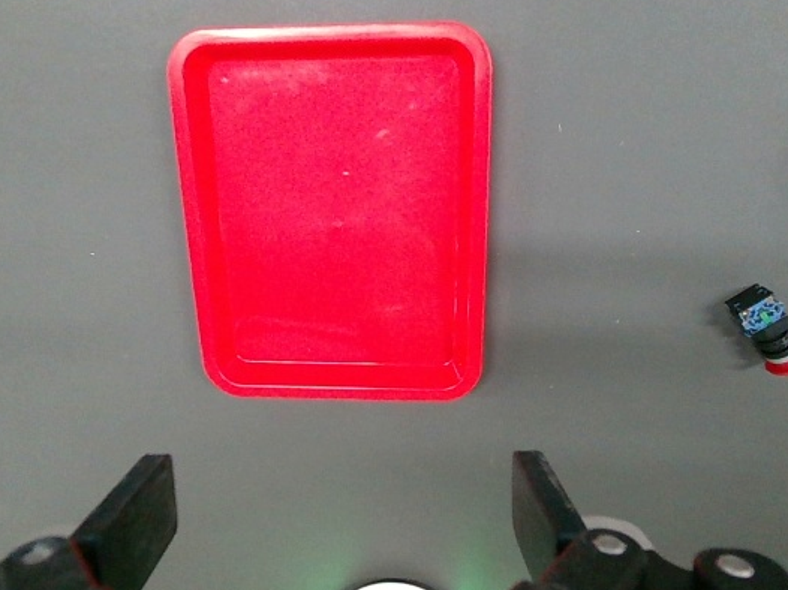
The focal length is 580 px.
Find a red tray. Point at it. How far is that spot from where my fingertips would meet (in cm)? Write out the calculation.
Where the fingertips would meet: pixel (345, 490), depth ~ 16.4 cm
Red tray: pixel (336, 141), depth ~ 50.9 cm
Ahead = object depth - fingertip depth = 50.9 - 16.4 = 34.5 cm
Right of the fingertips ~ -3.0 cm
Down from the fingertips ~ -17.6 cm
Straight-line distance = sqrt(ahead**2 + right**2 + down**2) = sqrt(34.5**2 + (-3.0)**2 + (-17.6)**2) = 38.8 cm
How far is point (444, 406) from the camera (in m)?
0.579
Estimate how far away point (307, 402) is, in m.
0.589
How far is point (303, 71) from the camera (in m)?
0.493
